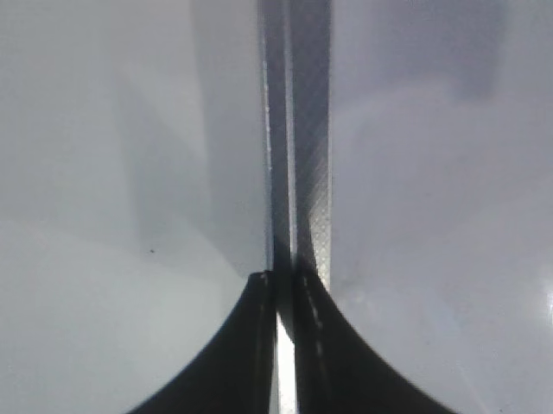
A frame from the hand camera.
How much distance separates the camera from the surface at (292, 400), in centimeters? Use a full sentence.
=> In this image, the depth of the surface at (292, 400) is roughly 14.8 cm.
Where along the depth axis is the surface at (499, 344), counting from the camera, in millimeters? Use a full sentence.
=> In this image, the depth of the surface at (499, 344) is roughly 153 mm.
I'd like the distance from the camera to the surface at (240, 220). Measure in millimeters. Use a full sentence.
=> The estimated depth of the surface at (240, 220) from the camera is 130 mm.
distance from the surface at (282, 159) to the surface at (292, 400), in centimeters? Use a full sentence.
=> The straight-line distance between the surface at (282, 159) and the surface at (292, 400) is 8.5 cm.
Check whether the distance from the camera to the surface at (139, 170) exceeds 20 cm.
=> No
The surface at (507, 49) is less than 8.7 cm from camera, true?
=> No
